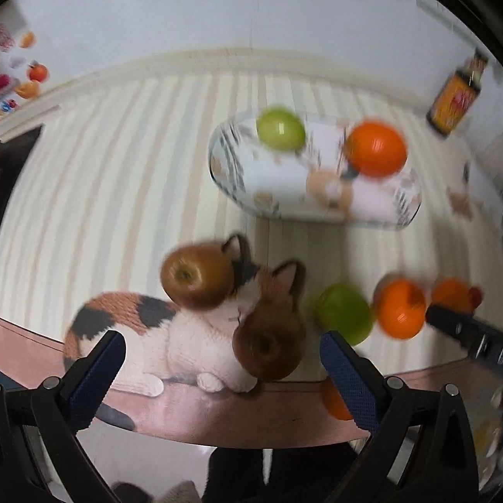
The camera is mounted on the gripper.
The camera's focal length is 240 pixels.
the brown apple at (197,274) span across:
6 centimetres
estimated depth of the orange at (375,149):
20 centimetres
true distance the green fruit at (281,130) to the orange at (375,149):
11 centimetres
